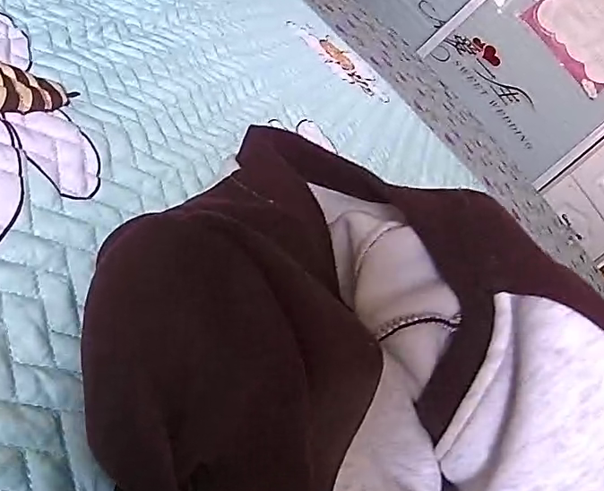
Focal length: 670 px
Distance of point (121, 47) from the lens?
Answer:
I'd say 16.3 inches.
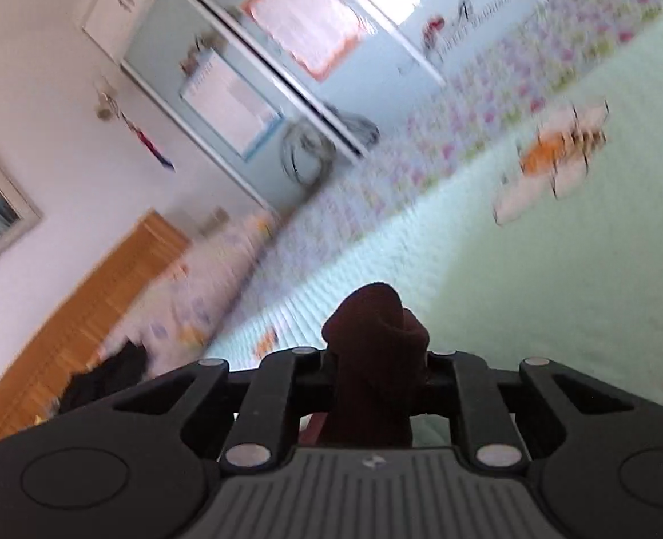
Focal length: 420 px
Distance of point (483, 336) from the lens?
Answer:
I'd say 9.9 inches.
